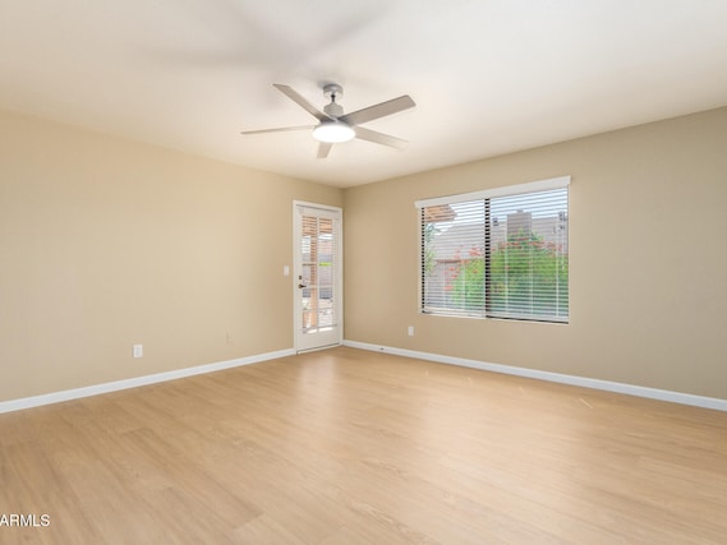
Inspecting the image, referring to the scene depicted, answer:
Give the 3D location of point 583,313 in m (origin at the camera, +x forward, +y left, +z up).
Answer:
(3.68, -2.15, -0.40)

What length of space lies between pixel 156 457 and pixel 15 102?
114 inches

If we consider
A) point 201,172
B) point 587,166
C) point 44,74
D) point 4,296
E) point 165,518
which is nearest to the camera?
point 165,518

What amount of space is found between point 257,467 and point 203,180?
129 inches

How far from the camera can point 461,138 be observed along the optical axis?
371 centimetres

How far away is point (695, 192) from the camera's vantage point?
3.10m

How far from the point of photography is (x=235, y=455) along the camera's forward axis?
7.73 feet

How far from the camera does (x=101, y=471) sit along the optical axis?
2.17 m

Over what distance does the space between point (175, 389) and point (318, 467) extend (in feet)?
7.01

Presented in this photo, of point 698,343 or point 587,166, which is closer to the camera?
point 698,343

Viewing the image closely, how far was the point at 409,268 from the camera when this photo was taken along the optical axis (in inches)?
201

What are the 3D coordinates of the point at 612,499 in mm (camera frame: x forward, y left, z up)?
(1852, -1226, -1118)

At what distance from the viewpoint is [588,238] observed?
365cm

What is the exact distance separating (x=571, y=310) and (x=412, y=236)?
2.13 m

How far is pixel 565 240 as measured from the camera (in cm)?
382

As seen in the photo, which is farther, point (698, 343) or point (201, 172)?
point (201, 172)

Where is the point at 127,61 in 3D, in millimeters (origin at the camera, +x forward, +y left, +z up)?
(2375, 1468, 1311)

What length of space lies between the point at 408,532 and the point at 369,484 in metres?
0.41

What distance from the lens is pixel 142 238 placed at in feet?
12.7

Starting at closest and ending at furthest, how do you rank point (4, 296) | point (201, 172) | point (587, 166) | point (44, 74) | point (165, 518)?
point (165, 518) < point (44, 74) < point (4, 296) < point (587, 166) < point (201, 172)

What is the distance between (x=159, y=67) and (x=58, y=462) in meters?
2.50

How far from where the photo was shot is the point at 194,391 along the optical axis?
11.9 feet
